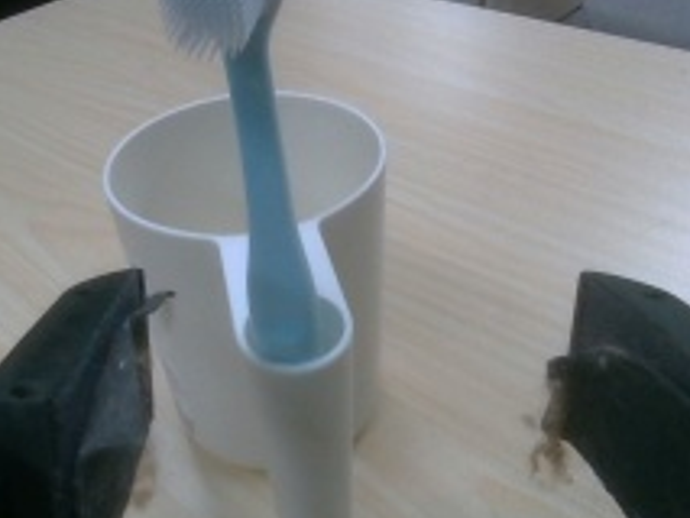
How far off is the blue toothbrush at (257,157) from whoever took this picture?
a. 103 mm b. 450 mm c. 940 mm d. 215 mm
a
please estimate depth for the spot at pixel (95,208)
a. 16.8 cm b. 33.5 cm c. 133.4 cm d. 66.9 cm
b
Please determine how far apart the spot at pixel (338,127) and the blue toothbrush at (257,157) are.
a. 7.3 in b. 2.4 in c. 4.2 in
c
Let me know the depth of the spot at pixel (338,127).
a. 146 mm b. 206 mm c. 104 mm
b
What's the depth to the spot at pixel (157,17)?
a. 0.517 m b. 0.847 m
a
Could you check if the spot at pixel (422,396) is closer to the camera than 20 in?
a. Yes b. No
a
